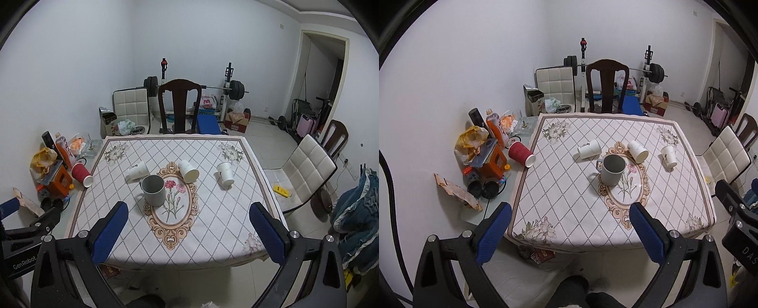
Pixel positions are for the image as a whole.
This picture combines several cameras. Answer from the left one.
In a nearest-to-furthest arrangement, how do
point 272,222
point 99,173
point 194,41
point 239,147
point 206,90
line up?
point 272,222 → point 99,173 → point 239,147 → point 194,41 → point 206,90

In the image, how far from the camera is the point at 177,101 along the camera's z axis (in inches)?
52.29

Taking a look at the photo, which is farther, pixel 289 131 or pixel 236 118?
pixel 289 131

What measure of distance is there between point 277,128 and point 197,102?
7.203 feet

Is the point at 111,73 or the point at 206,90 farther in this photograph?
the point at 206,90

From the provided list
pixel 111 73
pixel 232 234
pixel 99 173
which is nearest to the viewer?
pixel 232 234

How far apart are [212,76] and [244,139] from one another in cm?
172.6

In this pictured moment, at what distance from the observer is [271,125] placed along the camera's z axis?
2656mm

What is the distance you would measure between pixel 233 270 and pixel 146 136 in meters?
1.185

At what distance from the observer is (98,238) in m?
0.067

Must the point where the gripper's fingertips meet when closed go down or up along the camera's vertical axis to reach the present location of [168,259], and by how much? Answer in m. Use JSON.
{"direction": "down", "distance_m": 0.283}

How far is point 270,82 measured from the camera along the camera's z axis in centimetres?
214.5

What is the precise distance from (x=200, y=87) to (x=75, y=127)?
45.09 inches

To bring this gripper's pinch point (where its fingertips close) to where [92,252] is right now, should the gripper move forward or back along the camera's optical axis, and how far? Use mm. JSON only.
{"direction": "back", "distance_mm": 71}

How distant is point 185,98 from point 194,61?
1.098 m

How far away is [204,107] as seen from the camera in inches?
83.38

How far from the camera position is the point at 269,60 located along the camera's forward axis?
1.825 metres

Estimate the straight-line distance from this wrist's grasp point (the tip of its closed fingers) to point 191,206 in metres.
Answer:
0.438

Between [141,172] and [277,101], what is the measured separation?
9.893ft

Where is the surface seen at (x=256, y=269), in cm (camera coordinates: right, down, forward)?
(55.9, 88.9, 85.9)

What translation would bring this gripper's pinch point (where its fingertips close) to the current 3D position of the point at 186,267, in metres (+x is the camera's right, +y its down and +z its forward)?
(-0.008, 0.317, 0.263)

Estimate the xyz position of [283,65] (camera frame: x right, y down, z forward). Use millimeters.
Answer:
(1782, -1797, 1869)

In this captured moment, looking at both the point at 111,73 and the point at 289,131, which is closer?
the point at 111,73

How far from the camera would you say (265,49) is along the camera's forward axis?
169.2 centimetres

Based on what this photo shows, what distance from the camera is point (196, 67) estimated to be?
196.9cm

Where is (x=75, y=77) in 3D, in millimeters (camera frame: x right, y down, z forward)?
(-788, -581, 662)

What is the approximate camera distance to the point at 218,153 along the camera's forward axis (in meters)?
0.781
